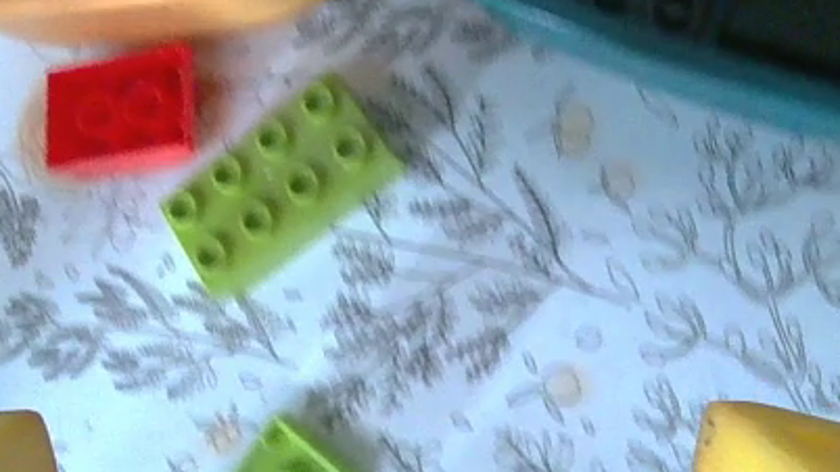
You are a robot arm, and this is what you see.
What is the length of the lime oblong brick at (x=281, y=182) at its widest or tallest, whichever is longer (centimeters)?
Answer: around 6.2 centimeters
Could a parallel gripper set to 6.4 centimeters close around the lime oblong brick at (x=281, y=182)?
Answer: yes
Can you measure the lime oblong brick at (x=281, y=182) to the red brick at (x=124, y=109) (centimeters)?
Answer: around 5.6 centimeters
